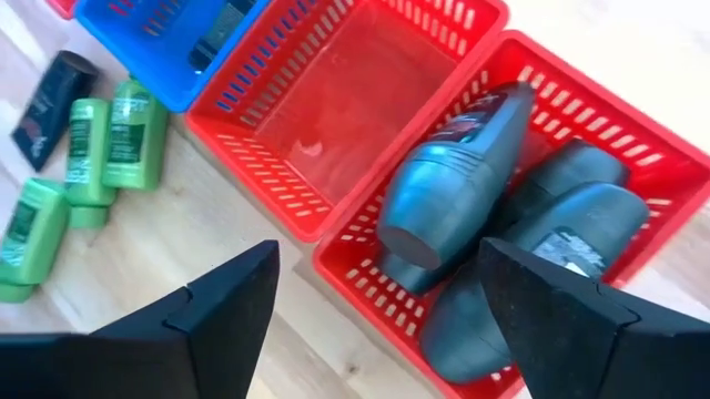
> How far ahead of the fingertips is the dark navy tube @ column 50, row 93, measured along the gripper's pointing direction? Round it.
0.20m
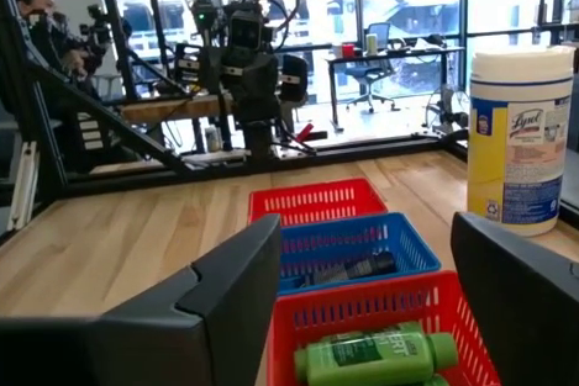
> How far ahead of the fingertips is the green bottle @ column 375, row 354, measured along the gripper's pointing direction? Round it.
0.10m
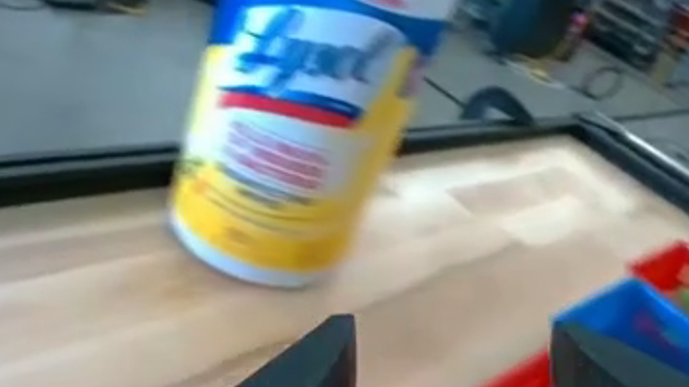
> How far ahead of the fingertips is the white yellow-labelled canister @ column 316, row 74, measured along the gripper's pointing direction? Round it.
0.21m
